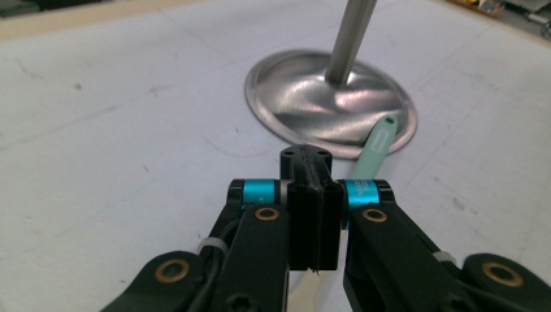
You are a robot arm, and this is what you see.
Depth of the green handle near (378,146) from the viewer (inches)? 7.7 inches
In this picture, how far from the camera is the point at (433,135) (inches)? 9.0 inches
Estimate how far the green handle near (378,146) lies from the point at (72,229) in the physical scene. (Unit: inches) 7.4 inches
